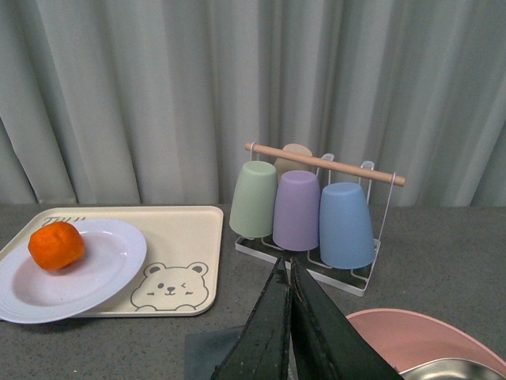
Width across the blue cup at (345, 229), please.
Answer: 6.9 cm
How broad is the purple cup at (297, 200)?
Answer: 6.5 cm
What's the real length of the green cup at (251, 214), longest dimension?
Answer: 12.2 cm
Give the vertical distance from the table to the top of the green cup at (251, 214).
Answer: 16.4 cm
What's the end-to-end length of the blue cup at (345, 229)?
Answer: 11.8 cm
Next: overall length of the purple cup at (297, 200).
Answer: 11.8 cm
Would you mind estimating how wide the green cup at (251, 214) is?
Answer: 6.6 cm
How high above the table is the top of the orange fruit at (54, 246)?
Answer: 8.2 cm
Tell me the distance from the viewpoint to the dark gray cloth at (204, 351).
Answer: 38.2 cm
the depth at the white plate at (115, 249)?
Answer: 55.3 cm
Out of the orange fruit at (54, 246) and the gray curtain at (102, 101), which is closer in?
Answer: The orange fruit
